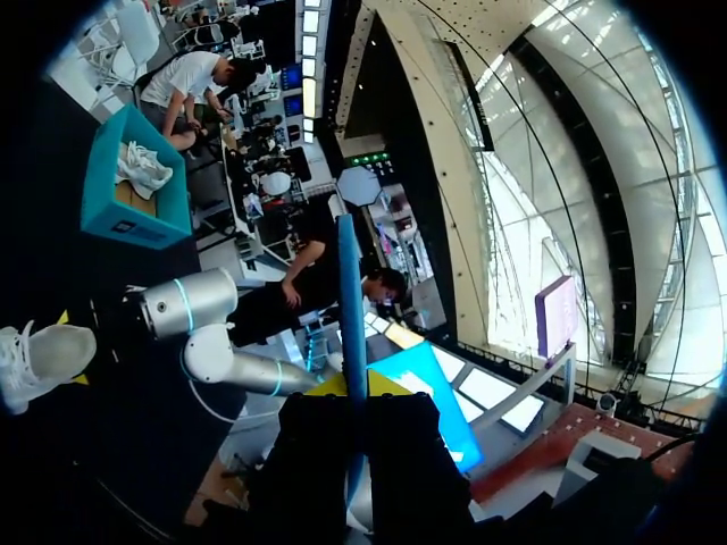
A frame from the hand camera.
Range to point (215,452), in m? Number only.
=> 0.467
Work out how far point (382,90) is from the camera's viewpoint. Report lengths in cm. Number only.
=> 531.4
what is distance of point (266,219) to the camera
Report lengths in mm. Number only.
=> 5399
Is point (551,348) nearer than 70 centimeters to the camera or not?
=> No
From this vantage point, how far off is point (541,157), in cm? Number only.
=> 324.5
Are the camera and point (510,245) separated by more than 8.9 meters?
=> No
